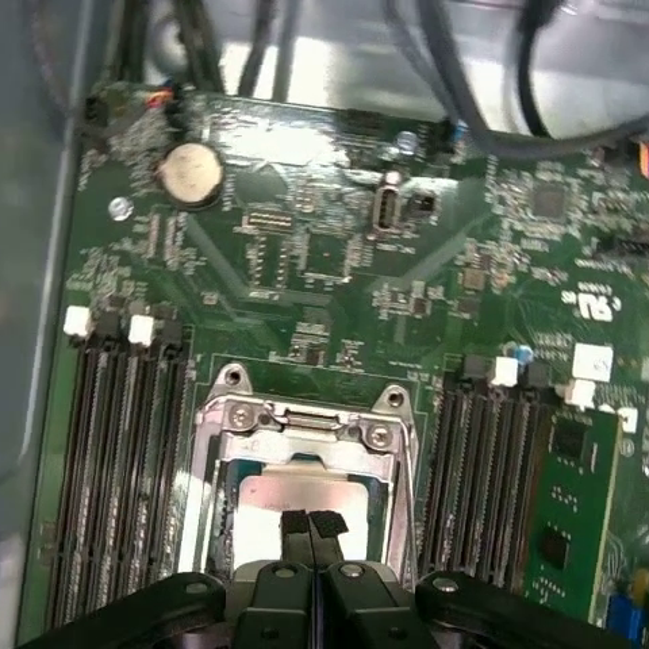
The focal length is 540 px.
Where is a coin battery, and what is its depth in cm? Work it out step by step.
Position in the image: (188, 171)
Edge pixels: (169, 195), (212, 152)
Size in pixels = sqrt((212 - 169)^2 + (195 - 152)^2) = 61 px
Real size: about 2.0 cm
Depth = focal length * real size / size in pixels = 540 * 2.0 / 61 = 17.7 cm
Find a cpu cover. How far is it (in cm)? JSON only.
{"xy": [206, 473], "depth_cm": 18.2}
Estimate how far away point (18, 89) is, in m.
0.145
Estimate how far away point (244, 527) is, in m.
0.176
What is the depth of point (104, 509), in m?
0.183
